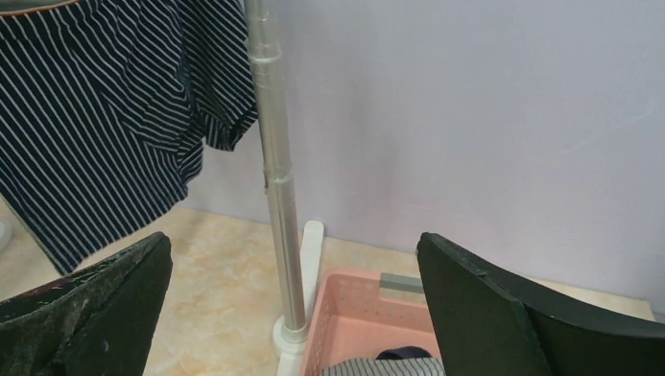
| front-most of the spot at <444, 194>, the spot at <155, 80> | the spot at <155, 80> |
| farther item, the spot at <611, 284> vs the spot at <658, 167> | the spot at <611, 284> |
| camera-to-spot at <649, 252> distance | 52.3 cm |
| depth of the spot at <416, 317> | 50.4 cm |
| distance from camera to the spot at <134, 96> | 33.6 cm |
